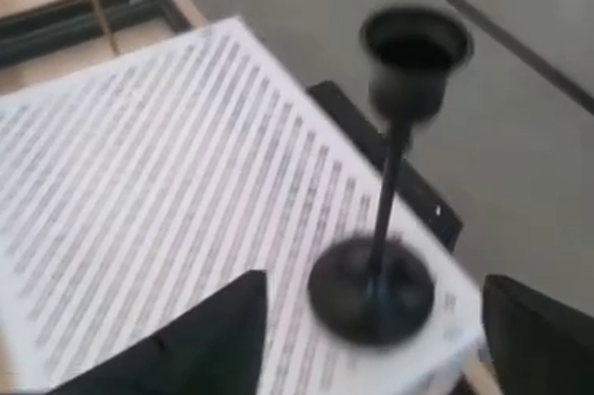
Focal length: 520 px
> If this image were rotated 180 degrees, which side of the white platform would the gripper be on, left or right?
Left
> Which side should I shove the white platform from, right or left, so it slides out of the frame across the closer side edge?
Right
